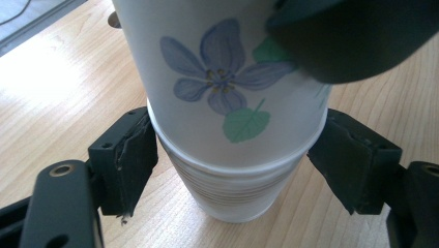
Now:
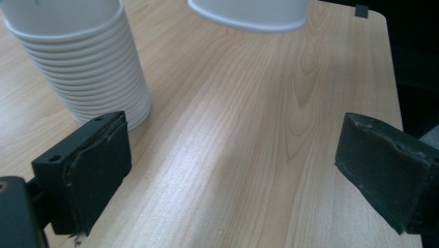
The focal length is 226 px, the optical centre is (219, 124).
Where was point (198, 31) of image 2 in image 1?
hidden
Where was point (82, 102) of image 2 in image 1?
[221, 208]
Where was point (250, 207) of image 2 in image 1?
out of view
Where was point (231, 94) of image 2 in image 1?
hidden
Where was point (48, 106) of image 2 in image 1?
hidden
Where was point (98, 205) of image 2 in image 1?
on the gripper
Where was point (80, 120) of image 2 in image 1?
[203, 207]
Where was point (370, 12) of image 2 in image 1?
out of view
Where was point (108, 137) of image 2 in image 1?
on the gripper
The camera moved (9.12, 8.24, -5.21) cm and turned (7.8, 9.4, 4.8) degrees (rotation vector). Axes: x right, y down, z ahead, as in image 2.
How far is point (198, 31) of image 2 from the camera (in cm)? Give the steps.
In image 1: hidden, so can't triangulate
Depth by eye ≈ 33.1 cm
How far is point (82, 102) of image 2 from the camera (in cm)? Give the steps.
In image 1: (221, 208)
Lens distortion: small
With the camera's turn undone = (221, 208) rotated by (-7.8, -9.4, -4.8) degrees = (192, 247)
Shift in y = 247 - 102 = 145 px
Pixels from centre = 247 - 124 = 123 px
Depth = (focal length * move down - pixels from centre * move ahead) / shift = (226 * 8.24 - 123 * (-5.21)) / 145 = (1862.24 - (-640.83)) / 145 = 2503.07 / 145 = 17.3 cm
